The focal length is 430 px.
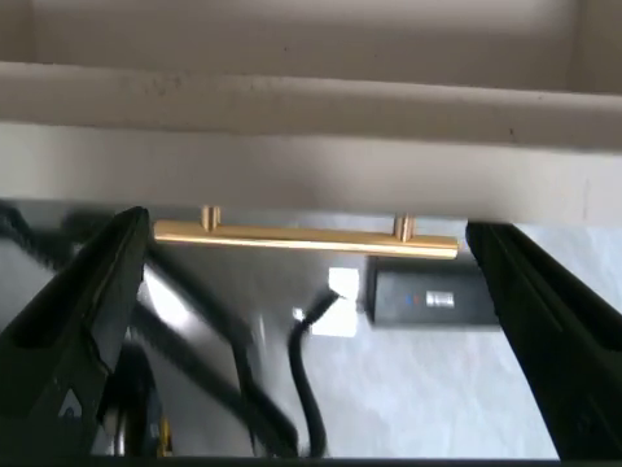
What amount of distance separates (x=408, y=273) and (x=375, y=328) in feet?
0.378

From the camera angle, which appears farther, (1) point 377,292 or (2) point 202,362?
(1) point 377,292

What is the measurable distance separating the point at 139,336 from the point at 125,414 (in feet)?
0.270

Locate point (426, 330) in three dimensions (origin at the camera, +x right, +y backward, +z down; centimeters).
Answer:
(19.7, -74.1, 16.6)

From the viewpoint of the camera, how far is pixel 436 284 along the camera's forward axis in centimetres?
71.6

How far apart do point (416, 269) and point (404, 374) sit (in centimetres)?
20.0

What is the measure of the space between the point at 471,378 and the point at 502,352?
0.071 metres

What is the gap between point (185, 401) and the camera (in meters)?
0.438

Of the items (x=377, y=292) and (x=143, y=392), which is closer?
(x=143, y=392)

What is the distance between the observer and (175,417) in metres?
0.443

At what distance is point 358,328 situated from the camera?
731 millimetres

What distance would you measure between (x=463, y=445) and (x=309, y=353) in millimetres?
362

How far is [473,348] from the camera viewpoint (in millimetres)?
757

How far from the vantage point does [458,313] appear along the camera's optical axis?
0.731m

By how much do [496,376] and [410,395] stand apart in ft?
0.515

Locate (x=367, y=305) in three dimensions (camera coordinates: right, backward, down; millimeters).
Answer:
(93, -722, 122)

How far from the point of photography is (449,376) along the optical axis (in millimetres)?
770

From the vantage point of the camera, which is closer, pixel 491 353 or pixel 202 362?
pixel 202 362

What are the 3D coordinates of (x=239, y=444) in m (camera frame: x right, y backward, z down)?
(-0.081, -0.466, 0.236)

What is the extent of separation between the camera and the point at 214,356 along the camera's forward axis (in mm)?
437

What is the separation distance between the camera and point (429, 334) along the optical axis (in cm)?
74.7
